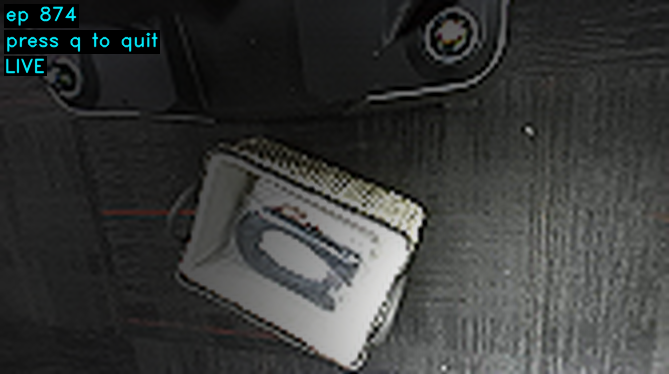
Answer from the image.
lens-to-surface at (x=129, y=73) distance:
50.1 centimeters
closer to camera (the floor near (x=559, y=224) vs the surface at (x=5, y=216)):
the floor near (x=559, y=224)
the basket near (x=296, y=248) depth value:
72.4 centimeters
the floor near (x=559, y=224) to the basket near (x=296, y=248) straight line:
49.5 centimeters
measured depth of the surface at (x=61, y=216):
99.1 centimeters
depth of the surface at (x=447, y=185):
68.4 centimeters
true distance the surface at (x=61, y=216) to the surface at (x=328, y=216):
80.7 centimeters
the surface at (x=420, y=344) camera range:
77.4 centimeters
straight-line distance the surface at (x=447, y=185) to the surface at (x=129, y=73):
56.0 centimeters
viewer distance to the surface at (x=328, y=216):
70.6 centimeters
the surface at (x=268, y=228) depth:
72.3 centimeters
